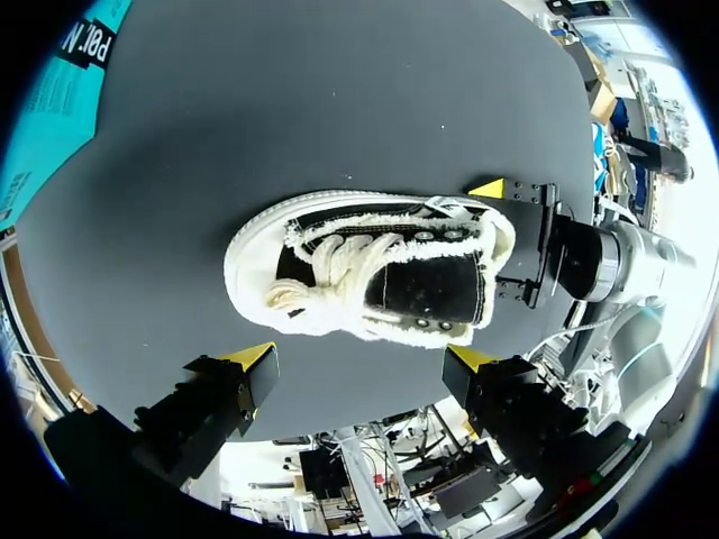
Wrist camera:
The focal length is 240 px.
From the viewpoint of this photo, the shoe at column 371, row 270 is 5 in away.
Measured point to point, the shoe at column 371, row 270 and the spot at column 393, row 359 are 8 in apart.
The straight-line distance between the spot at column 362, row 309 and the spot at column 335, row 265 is 1 in.
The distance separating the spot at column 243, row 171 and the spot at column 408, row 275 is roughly 6 in.
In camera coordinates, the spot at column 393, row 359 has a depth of 11 in.
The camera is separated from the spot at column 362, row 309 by 5 in.
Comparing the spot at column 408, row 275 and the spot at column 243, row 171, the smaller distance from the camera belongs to the spot at column 408, row 275.
